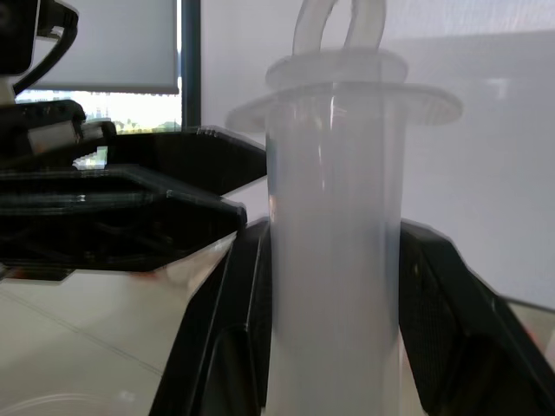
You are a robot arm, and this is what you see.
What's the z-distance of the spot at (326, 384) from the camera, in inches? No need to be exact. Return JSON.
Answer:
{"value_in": 3}
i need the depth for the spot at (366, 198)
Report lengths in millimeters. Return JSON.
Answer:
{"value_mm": 80}
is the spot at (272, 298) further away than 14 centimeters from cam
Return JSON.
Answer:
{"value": false}
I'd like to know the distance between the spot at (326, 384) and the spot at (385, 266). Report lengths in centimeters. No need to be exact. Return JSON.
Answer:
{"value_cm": 3}
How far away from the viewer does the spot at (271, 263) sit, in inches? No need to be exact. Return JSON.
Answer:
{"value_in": 4}
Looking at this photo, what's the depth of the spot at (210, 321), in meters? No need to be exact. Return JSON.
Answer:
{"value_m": 0.06}
